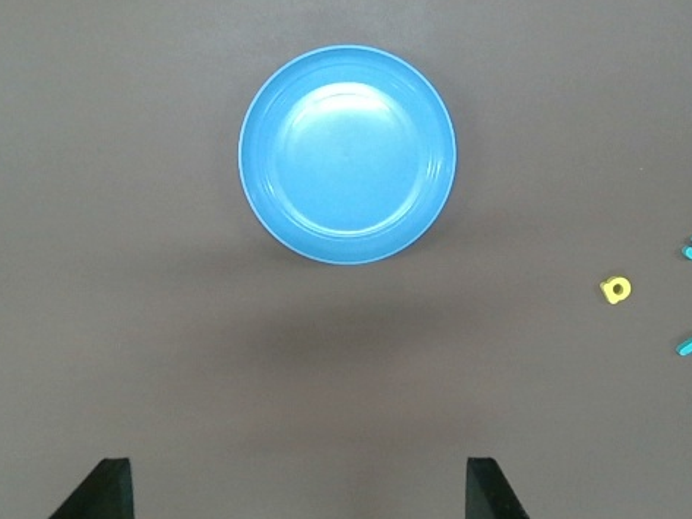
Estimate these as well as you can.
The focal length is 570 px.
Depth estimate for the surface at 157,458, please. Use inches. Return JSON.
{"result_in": 24.1}
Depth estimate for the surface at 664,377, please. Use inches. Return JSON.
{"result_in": 23.5}
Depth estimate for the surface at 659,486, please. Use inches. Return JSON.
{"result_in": 24.7}
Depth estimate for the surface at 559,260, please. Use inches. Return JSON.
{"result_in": 22.3}
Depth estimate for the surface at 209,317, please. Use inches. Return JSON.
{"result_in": 22.6}
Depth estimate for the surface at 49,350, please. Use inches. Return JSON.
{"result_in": 22.8}
